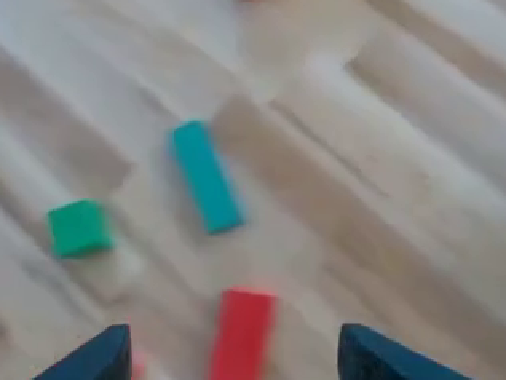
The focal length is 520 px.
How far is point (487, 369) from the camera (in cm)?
30.9
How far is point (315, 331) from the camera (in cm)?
32.8
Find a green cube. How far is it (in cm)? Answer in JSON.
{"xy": [80, 232], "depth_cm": 33.0}
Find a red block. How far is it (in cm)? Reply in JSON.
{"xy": [248, 305], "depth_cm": 32.5}
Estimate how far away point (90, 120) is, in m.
0.36
